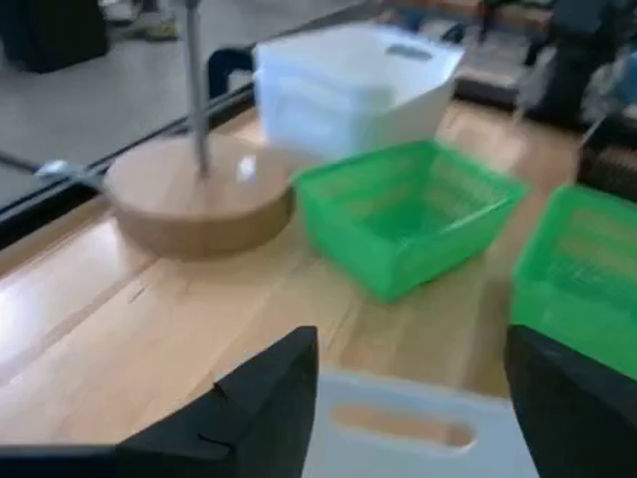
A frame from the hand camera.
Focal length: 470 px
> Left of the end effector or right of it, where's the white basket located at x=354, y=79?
left
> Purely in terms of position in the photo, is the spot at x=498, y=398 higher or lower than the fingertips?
lower
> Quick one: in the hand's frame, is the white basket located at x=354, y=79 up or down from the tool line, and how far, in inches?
up 2.7 in
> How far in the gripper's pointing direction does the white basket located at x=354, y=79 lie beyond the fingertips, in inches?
about 13.1 in
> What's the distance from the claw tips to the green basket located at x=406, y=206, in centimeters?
about 33.7 cm
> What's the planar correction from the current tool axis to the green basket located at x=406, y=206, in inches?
right 0.7 in, down 1.6 in
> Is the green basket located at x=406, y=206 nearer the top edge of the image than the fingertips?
yes
